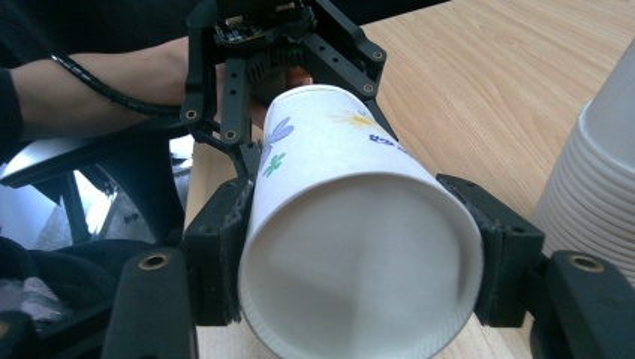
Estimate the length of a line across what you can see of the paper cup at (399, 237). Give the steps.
Actual size ≈ 5.1 cm
Opposite edges: (252, 212), (481, 252)
Size in pixels = √((481 - 252)² + (252 - 212)²) = 232 px
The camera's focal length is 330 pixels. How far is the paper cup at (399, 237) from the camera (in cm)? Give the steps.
Depth = focal length · actual size / size in pixels = 330 · 5.1 / 232 = 7.3 cm
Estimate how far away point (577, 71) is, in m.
0.329
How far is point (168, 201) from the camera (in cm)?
50.6
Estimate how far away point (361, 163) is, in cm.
6.7
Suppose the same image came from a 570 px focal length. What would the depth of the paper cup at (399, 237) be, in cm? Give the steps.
Depth = focal length · actual size / size in pixels = 570 · 5.1 / 232 = 12.5 cm
